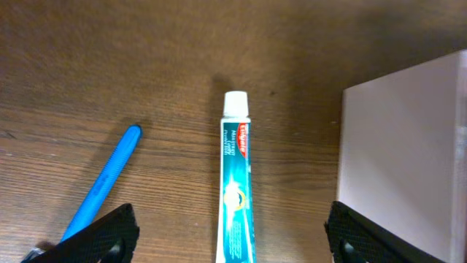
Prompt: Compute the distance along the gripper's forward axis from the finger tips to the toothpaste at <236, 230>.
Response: 49 mm.

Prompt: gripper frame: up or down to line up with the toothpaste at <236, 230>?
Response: Down.

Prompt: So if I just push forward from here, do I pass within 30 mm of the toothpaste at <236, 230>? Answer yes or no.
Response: No.

